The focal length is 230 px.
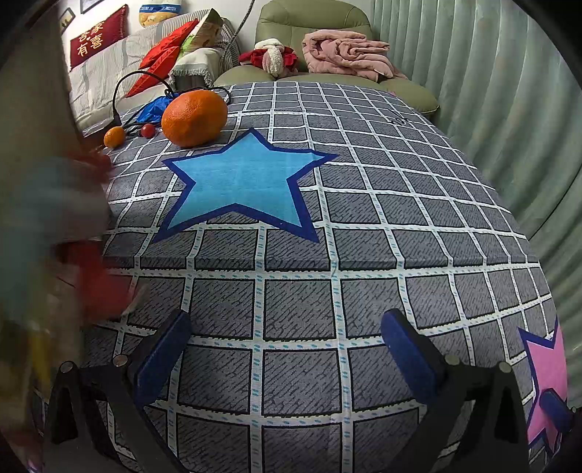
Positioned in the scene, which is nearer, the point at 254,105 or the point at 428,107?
the point at 254,105

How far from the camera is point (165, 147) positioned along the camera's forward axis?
0.224 metres

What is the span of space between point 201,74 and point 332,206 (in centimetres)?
93.3

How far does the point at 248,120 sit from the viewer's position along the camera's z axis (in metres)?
0.256

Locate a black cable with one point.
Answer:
(114, 103)

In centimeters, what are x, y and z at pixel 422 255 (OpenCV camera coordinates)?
(8.8, 1.2, 13.3)

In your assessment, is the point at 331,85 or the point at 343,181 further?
the point at 331,85

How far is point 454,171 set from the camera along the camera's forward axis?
20.7cm

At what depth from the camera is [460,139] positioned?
66.1cm

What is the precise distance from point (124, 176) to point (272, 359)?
0.235 m

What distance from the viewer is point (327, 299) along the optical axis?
0.115m

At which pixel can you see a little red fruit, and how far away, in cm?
(147, 131), 24.3 cm

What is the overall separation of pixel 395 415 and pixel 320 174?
0.175 meters

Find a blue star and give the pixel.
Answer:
(243, 184)

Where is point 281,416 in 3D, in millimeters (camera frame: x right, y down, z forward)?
(-4, 80, 77)

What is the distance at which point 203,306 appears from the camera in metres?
0.110

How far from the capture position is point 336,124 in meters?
0.252

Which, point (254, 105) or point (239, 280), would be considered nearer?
point (239, 280)

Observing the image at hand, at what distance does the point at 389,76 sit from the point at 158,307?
120.4cm

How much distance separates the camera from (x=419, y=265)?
128 mm
